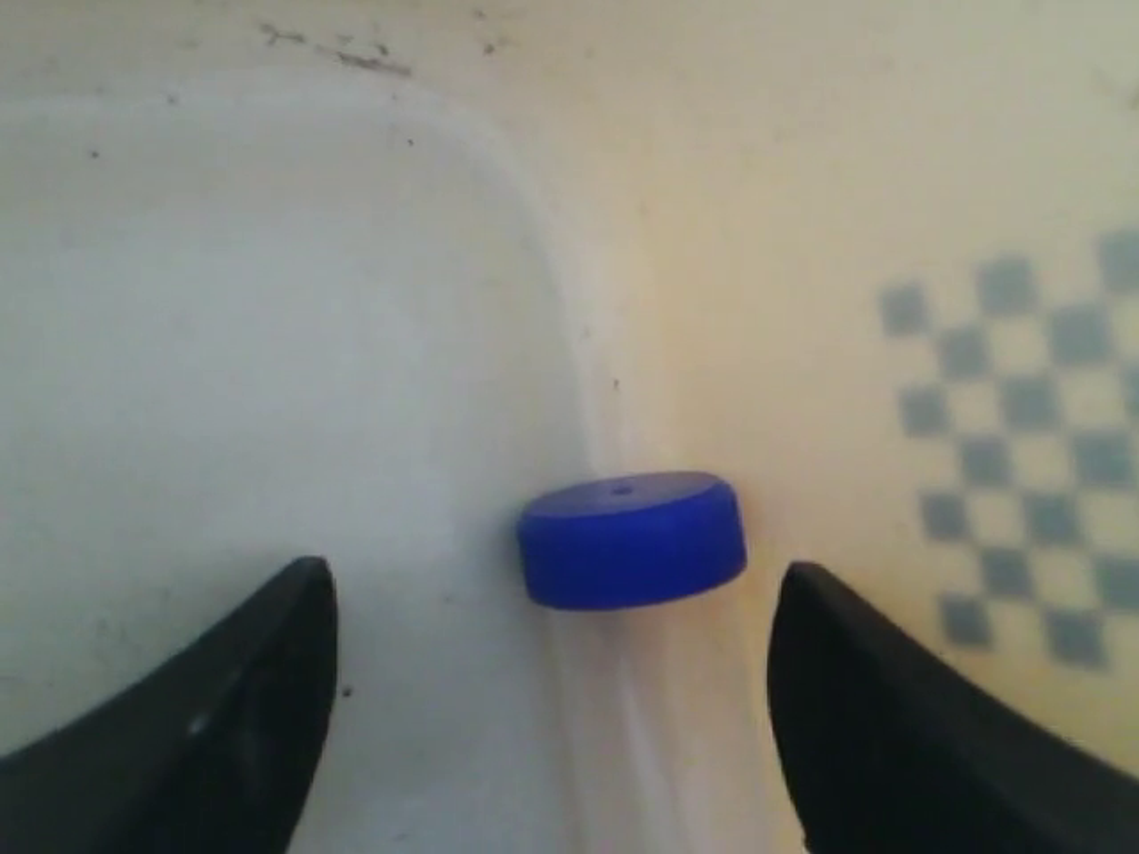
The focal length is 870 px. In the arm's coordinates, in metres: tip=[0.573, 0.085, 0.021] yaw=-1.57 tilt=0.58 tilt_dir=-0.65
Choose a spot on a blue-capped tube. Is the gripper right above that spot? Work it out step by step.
Blue-capped tube: at (632, 539)
Going straight down, the gripper lands at: (524, 606)
Offset right in the image ≈ 0.005 m
Offset up in the image ≈ 0.012 m
Image right, in the arm's axes = (cos(yaw), sin(yaw)) = (cos(-1.57), sin(-1.57)) = (0.001, -1.000)
Image up, in the arm's axes = (-sin(yaw), cos(yaw)) = (1.000, 0.001)
Move = offset right * image right + offset up * image up = 0.005 * (0.001, -1.000) + 0.012 * (1.000, 0.001) = (0.012, -0.005) m
Target = tip + move = (0.573, 0.085) + (0.012, -0.005) = (0.585, 0.080) m
Distance to move = sqrt(0.012^2 + (-0.005)^2) = 0.013 m
Lined up (within 0.02 m)? 0.013 < 0.02, so yes
